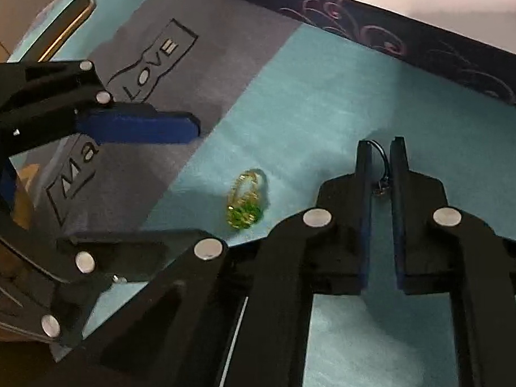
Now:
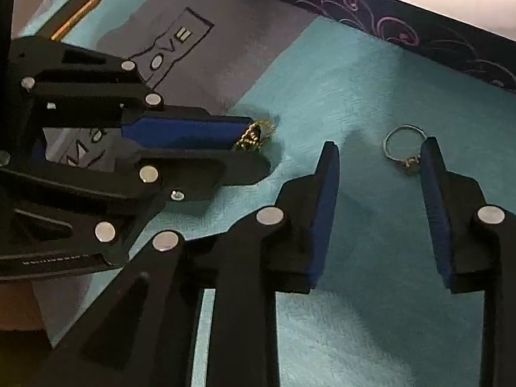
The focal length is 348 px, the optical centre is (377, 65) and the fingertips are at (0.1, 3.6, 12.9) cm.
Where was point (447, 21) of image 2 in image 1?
[430, 30]
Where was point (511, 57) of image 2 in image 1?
[503, 67]
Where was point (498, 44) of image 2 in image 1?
[489, 53]
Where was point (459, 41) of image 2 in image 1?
[447, 50]
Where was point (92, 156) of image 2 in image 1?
[82, 177]
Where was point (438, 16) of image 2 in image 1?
[421, 25]
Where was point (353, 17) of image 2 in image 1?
[336, 26]
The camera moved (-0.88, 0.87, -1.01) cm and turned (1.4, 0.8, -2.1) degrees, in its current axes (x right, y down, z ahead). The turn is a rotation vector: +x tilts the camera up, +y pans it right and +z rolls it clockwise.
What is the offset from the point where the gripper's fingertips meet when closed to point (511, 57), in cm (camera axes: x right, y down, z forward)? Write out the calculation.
Match in image 1: (503, 67)
Lens distortion: small
Without the rotation = (503, 67) rotated by (-1.4, -0.8, 2.1) degrees = (497, 80)
Shift in y = 80 - 57 = 23 px
Pixels from centre = 80 - 65 = 15 px
Depth = (focal length * move down - pixels from centre * move ahead) / shift = (348 * 0.87 - 15 * (-1.01)) / 23 = (302.76 - (-15.15)) / 23 = 317.91 / 23 = 13.8 cm
Right of the camera: about 5.6 cm
Down from the camera: about -0.3 cm
From the fingertips = (right, down, depth) - fingertips = (5.6, -0.3, 13.8) - (0.1, 3.6, 12.9) = (5.5, -3.9, 0.9) cm
Is that point where the fingertips would close? no
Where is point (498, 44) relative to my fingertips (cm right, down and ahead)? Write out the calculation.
Match in image 1: (489, 53)
Lens distortion: small
Without the rotation = (489, 53) rotated by (-1.4, -0.8, 2.1) degrees = (484, 66)
Shift in y = 66 - 44 = 22 px
Pixels from centre = 66 - 65 = 1 px
Depth = (focal length * move down - pixels from centre * move ahead) / shift = (348 * 0.87 - 1 * (-1.01)) / 22 = (302.76 - (-1.01)) / 22 = 303.77 / 22 = 13.8 cm
Right of the camera: about 5.0 cm
Down from the camera: about -0.9 cm
From the fingertips = (right, down, depth) - fingertips = (5.0, -0.9, 13.8) - (0.1, 3.6, 12.9) = (4.9, -4.5, 0.9) cm
Is that point where the fingertips would close? no
